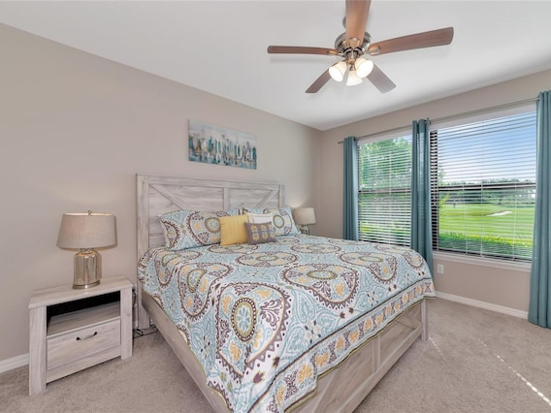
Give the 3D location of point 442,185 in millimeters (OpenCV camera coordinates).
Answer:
(2237, -277, 3097)

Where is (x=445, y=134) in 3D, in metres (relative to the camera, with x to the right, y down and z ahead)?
(2.26, -0.96, 3.08)

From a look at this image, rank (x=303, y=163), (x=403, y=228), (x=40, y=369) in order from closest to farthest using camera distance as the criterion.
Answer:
(x=40, y=369)
(x=403, y=228)
(x=303, y=163)

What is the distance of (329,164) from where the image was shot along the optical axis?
445cm

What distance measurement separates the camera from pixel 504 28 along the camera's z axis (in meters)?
1.83

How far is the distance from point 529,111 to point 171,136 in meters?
3.93

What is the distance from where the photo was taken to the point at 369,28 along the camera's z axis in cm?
188

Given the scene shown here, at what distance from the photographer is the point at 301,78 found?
8.66ft

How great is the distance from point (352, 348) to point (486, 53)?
282cm

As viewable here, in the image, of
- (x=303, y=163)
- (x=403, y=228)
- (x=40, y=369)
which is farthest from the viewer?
(x=303, y=163)

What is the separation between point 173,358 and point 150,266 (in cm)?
79

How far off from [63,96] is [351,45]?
2409 mm

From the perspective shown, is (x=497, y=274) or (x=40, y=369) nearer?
(x=40, y=369)

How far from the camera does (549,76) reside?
234 cm

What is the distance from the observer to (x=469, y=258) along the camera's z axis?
9.47 feet

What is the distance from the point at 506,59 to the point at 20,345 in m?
4.96

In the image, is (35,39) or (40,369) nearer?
(40,369)

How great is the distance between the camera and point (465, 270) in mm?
2919

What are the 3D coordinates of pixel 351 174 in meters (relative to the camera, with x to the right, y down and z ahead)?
(1.29, -0.54, 3.99)

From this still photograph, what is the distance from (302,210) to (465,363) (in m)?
2.55

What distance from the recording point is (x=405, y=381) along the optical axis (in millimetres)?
1632

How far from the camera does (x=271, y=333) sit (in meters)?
0.99

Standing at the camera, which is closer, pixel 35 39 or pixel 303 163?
pixel 35 39
